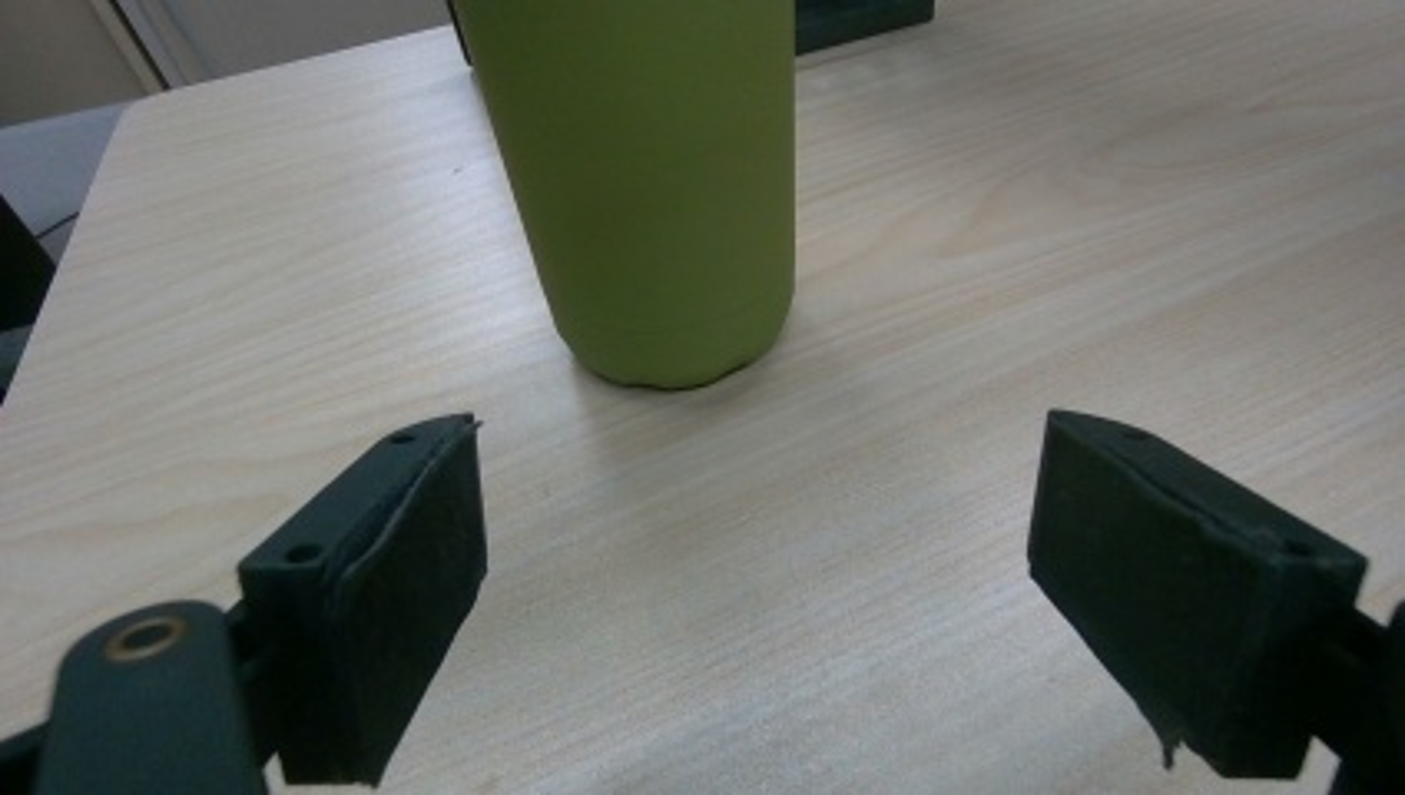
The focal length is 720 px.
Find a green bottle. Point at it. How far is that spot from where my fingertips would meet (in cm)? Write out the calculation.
Where the fingertips would meet: pixel (763, 446), depth ≈ 11.4 cm
Green bottle: pixel (637, 87), depth ≈ 14.0 cm
Forward = object depth − fingertip depth = 14.0 − 11.4 = 2.6 cm
Right of the fingertips ≈ -2.2 cm
Down from the fingertips ≈ -6.8 cm
Total distance = √(forward² + right² + down²) = √(2.6² + (-2.2)² + (-6.8)²) = 7.6 cm
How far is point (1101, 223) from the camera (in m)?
0.23
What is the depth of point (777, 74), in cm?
15.2
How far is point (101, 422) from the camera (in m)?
0.21
